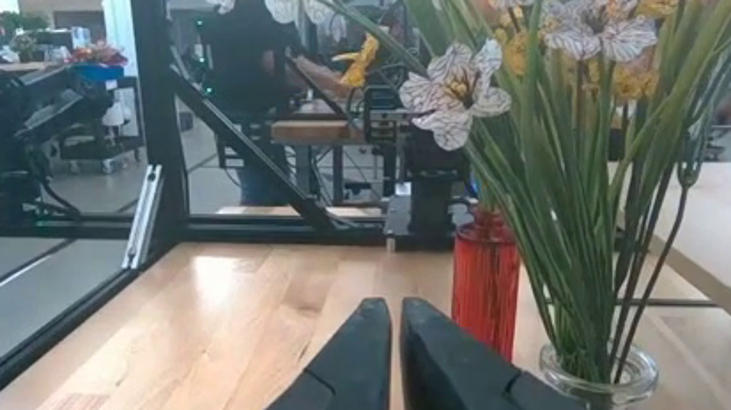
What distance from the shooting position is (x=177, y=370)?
0.459 meters

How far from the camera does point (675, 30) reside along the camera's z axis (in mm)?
199

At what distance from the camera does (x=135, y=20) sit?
707 mm

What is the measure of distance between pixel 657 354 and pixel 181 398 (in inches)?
15.48

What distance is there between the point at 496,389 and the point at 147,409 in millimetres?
403

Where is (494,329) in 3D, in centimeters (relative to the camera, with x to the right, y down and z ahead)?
(10.1, 9.8, 44.9)

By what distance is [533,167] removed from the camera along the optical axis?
214 millimetres

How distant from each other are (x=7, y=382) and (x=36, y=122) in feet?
1.463

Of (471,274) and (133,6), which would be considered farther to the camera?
(133,6)

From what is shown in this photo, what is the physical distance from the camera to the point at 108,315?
558mm

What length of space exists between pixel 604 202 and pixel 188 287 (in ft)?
1.669

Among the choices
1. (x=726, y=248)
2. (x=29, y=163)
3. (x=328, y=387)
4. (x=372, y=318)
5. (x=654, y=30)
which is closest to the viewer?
(x=328, y=387)

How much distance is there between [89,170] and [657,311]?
4.670 metres

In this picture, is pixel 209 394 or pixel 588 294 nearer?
pixel 588 294

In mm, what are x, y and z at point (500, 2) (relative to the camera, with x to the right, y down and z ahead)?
(44, -67, 194)

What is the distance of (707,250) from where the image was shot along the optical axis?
0.307m

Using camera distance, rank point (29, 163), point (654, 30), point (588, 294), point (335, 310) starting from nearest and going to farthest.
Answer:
point (654, 30) → point (588, 294) → point (335, 310) → point (29, 163)

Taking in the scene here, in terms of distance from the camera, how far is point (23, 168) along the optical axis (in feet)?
2.557

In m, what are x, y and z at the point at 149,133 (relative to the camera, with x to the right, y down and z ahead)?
(-0.284, -0.093, 0.744)

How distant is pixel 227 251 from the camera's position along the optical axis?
74.4 cm

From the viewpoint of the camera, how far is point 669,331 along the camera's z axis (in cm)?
52.6

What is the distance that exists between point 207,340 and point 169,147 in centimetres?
33.3

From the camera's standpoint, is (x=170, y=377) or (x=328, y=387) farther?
(x=170, y=377)
